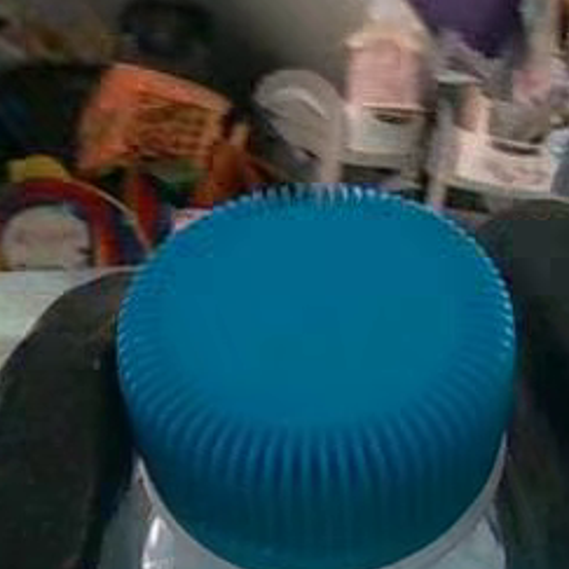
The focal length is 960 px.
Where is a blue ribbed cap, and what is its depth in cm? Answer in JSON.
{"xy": [321, 333], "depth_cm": 7.2}
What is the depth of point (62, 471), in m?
0.062
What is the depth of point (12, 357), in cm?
7.7
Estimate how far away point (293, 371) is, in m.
0.070
